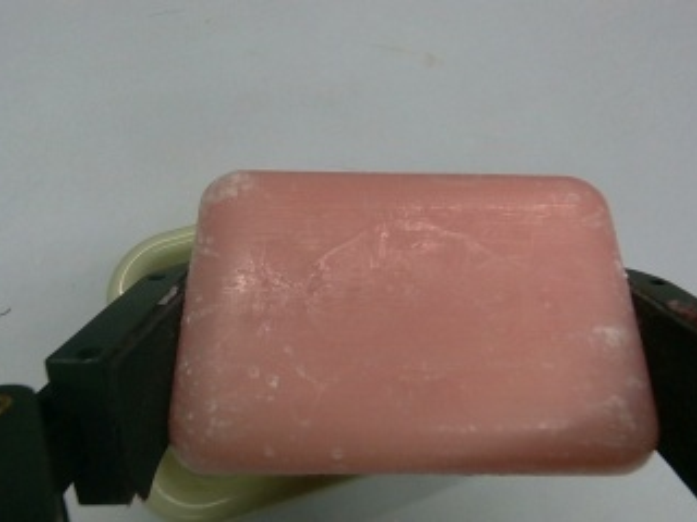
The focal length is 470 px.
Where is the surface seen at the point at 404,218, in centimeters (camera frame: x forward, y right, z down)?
(8.1, 1.0, -0.7)

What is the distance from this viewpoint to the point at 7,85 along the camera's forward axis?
206 millimetres

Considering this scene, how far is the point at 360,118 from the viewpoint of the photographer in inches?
8.28

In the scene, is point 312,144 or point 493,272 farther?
point 312,144

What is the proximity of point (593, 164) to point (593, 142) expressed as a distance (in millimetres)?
12

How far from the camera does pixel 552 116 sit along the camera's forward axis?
218 mm

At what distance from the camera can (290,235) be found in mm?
80

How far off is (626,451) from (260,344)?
0.06 metres

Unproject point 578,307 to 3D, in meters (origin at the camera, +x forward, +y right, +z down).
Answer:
(0.076, 0.037, 0.008)

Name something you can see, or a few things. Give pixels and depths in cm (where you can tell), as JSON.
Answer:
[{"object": "cream soap dish", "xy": [144, 266]}, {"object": "pink soap bar", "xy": [412, 327], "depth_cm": 7.5}]

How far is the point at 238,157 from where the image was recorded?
0.20 meters

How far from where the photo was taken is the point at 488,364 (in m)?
0.07

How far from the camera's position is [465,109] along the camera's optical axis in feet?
0.71

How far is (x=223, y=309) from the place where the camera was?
0.248 ft

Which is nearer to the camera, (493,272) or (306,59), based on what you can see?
(493,272)

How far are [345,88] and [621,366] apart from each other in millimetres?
179

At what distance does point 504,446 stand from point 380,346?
2.3 centimetres

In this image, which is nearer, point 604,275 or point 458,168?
point 604,275
